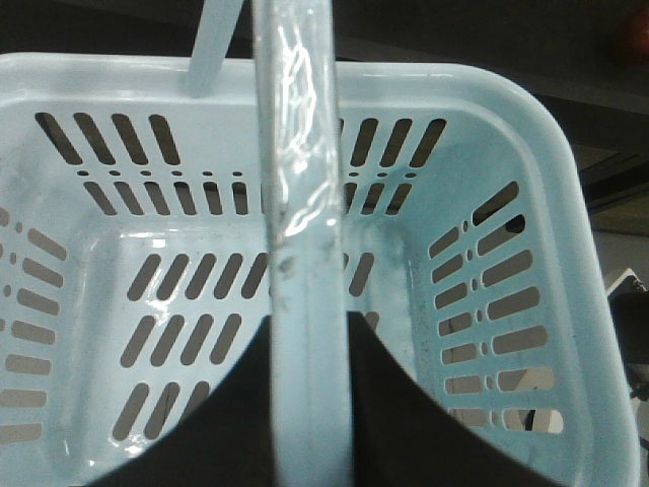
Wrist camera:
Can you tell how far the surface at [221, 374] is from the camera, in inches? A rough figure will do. The camera is 12 inches from the surface at [221, 374].
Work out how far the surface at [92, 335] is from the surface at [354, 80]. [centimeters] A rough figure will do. I'd say 22 centimeters.
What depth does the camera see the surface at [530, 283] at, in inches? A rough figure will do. The surface at [530, 283] sits about 9 inches away.
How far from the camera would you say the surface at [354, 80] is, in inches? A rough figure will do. I'd estimate 8 inches.
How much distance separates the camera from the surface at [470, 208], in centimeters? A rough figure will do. Depth: 27 centimeters.
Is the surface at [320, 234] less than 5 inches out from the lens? yep
